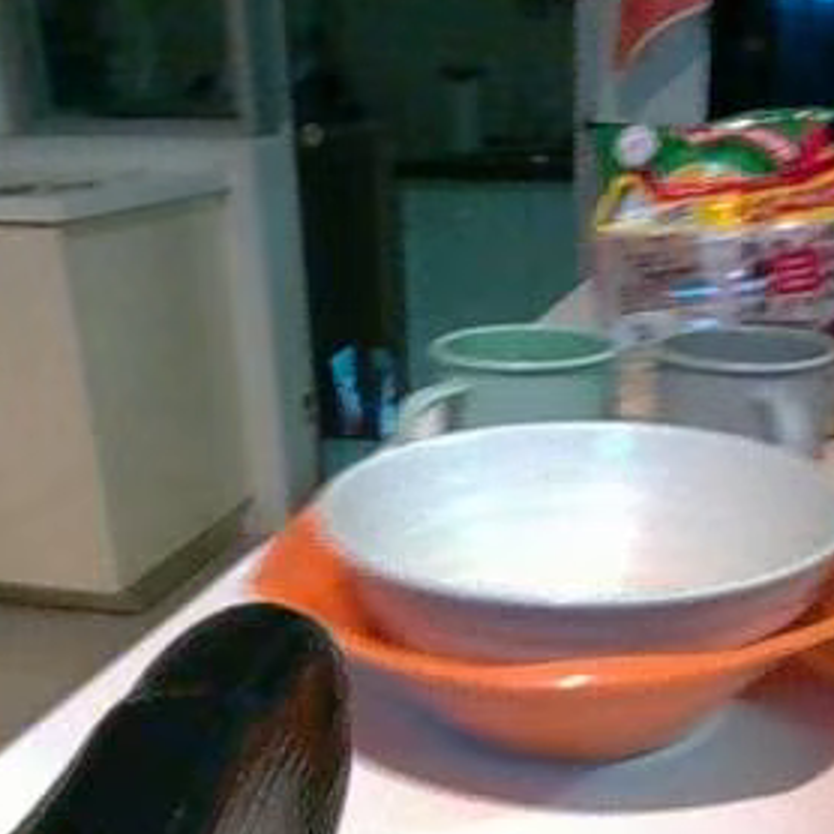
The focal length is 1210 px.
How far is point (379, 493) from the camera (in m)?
0.386
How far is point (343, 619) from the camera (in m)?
0.341
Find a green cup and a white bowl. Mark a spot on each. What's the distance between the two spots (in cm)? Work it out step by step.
Green cup: at (502, 370), depth ~ 49.2 cm
White bowl: at (517, 541), depth ~ 41.7 cm
Offset across the image ~ 7.2 cm
Depth offset = 49.2 - 41.7 = 7.5 cm
Straight-line distance = sqrt(offset across the image**2 + depth offset**2) = sqrt(7.2**2 + 7.5**2) = 10.4 cm
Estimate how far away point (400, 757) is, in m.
0.354
